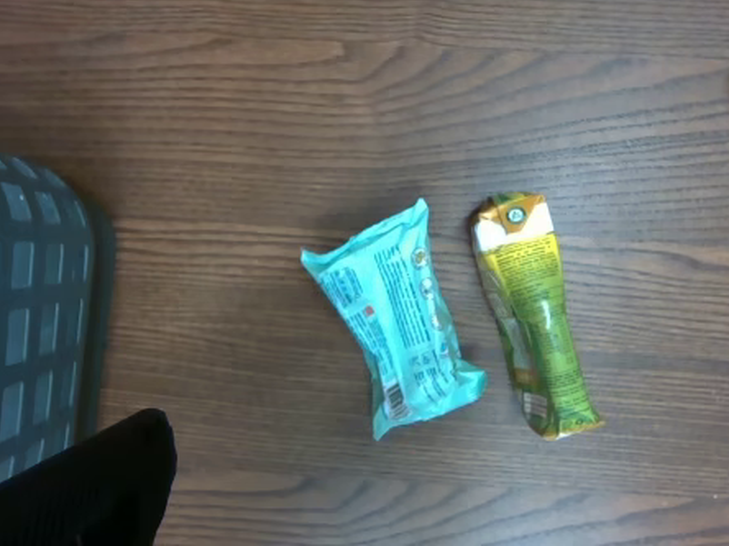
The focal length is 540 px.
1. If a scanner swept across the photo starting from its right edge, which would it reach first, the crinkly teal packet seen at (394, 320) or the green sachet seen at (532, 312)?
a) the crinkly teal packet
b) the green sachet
b
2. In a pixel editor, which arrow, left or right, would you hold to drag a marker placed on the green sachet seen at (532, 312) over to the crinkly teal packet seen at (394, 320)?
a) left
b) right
a
